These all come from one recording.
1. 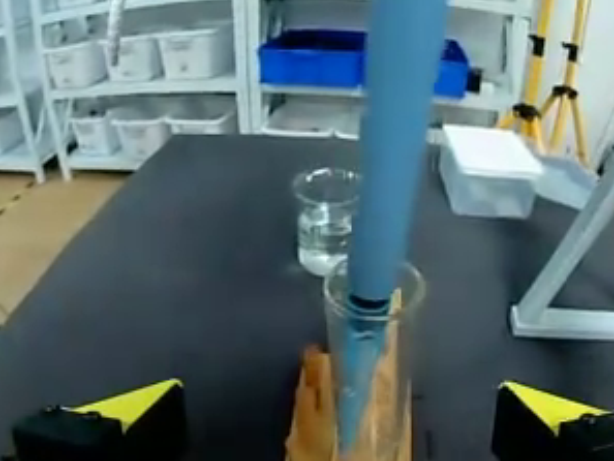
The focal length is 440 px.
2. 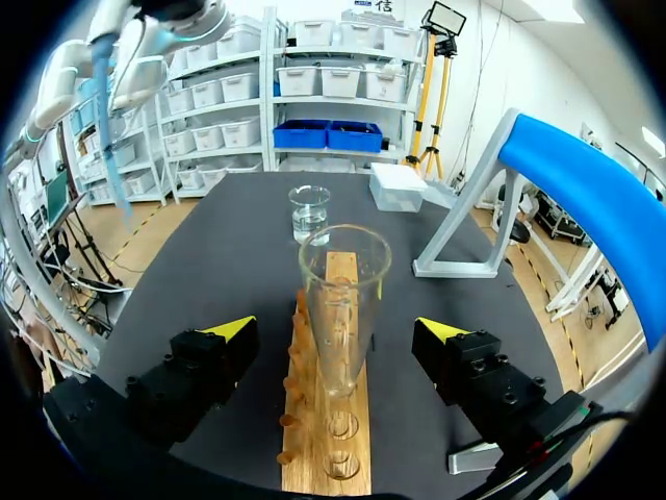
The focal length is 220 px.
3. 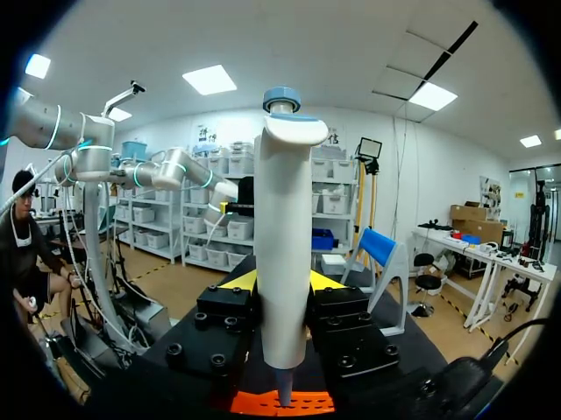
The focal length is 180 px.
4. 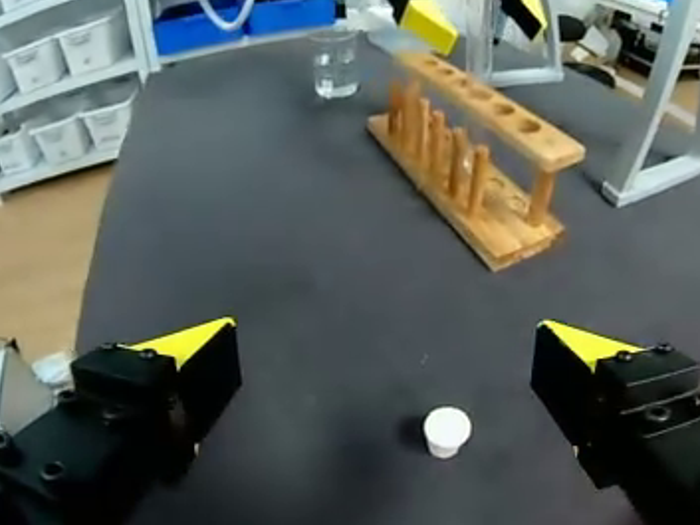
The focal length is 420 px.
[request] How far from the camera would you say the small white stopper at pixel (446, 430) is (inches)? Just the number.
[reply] 7.2
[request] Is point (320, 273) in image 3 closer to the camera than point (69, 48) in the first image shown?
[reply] Yes
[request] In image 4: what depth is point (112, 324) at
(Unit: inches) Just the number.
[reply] 10.7
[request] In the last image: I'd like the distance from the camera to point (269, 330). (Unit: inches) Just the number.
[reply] 10.5
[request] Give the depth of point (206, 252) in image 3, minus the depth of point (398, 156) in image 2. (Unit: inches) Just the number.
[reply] 32.7
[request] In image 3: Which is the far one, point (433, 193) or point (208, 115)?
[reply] point (208, 115)
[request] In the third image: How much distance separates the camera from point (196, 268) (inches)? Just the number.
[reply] 95.5
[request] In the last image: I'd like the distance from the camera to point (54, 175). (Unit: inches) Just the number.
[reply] 77.4
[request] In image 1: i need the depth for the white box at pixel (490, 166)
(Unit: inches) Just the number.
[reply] 18.1
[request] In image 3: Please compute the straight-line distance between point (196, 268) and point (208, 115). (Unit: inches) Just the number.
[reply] 102.9
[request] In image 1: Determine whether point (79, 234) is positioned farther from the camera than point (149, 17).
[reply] No
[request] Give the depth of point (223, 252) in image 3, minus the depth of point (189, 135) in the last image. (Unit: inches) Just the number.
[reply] 71.4
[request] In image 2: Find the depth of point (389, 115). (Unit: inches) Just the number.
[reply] 73.7
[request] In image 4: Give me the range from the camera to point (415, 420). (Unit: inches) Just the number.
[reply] 8.4
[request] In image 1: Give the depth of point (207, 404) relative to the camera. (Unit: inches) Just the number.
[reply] 11.5
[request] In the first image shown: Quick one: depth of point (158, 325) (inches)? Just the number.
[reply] 14.1
